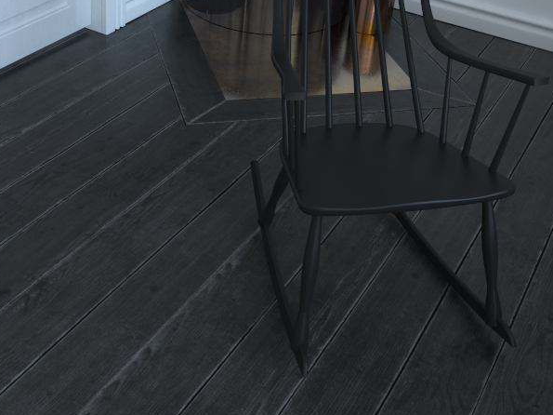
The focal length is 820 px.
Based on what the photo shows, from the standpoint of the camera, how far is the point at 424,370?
1.97 metres

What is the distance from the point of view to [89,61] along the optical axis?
3.01 metres

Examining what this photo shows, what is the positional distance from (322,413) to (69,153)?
1168mm

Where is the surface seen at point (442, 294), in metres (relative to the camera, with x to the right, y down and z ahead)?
(0.42, 0.22, 2.19)

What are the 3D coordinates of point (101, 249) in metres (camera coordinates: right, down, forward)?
(-0.46, 0.11, 2.18)

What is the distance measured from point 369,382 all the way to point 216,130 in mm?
1091

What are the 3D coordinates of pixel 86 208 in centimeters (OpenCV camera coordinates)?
(-54, 0, 231)

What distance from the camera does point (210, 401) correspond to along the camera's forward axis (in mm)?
1833

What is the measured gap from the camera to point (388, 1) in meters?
3.37

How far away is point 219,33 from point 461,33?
1.06m

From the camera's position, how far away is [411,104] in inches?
117

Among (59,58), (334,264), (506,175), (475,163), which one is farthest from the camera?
(59,58)

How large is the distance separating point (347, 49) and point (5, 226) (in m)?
1.65

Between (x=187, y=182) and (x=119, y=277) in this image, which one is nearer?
(x=119, y=277)

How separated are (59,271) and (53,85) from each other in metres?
0.98

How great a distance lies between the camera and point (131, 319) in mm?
1994

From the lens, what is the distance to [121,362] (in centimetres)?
189

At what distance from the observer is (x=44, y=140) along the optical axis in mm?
2563

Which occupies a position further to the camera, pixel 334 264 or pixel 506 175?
pixel 506 175

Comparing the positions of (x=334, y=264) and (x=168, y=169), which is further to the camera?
(x=168, y=169)

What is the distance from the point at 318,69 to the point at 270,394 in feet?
5.20

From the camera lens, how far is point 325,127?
2.16 m

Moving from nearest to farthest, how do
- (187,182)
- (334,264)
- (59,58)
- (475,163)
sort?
(475,163) → (334,264) → (187,182) → (59,58)
